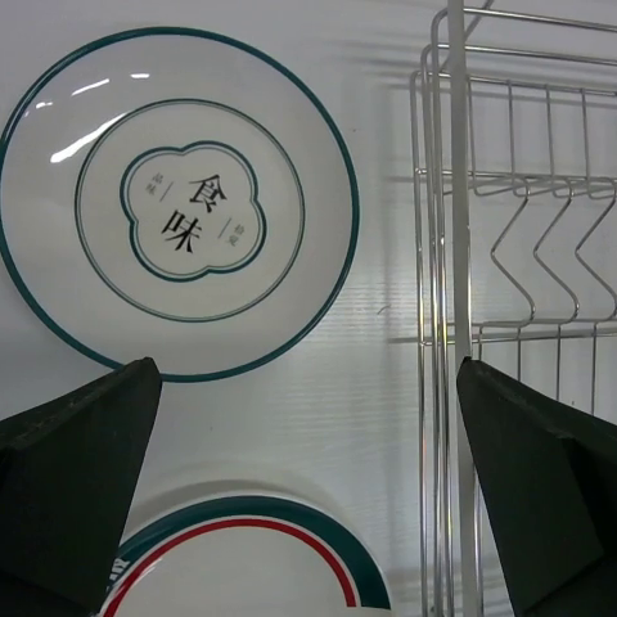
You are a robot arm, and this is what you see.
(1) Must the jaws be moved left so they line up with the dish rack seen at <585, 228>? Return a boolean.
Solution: False
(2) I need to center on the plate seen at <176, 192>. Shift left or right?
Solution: Left.
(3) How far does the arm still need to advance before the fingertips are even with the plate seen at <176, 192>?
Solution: 16.4 centimetres.
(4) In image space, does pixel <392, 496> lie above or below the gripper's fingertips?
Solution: Below.
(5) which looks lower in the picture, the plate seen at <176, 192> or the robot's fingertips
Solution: The robot's fingertips.
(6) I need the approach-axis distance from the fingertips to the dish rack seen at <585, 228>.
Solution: 20.3 centimetres.
